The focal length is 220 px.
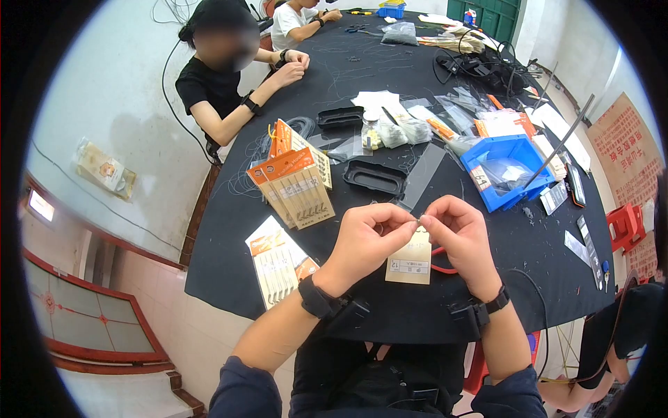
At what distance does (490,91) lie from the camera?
0.48m

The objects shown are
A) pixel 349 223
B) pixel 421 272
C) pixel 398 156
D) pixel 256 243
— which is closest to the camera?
pixel 349 223

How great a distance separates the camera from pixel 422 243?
330 millimetres

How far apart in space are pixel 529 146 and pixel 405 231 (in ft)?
1.23

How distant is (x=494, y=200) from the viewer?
0.31 meters

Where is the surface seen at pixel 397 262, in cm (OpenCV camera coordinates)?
(7.9, 6.2, 32.5)

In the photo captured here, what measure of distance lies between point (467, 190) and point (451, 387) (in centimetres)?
43.8

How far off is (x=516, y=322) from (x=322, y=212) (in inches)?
14.10

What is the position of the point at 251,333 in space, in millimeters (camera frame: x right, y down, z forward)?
(-137, 160, 258)

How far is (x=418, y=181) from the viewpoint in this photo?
0.39m

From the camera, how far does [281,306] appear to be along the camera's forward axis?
263 mm

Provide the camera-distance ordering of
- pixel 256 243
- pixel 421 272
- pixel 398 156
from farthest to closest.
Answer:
pixel 398 156, pixel 256 243, pixel 421 272

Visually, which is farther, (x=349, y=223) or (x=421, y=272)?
(x=421, y=272)

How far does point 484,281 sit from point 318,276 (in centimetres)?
21.0

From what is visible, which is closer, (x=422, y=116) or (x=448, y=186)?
(x=448, y=186)

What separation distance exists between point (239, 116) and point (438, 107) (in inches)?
20.81

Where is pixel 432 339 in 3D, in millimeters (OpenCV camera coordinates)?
(135, 183, 279)

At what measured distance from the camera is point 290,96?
53.4cm

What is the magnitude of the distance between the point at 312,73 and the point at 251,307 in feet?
2.24

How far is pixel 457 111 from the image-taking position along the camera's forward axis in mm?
447

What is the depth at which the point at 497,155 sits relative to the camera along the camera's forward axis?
0.36m

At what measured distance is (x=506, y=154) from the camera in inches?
13.96
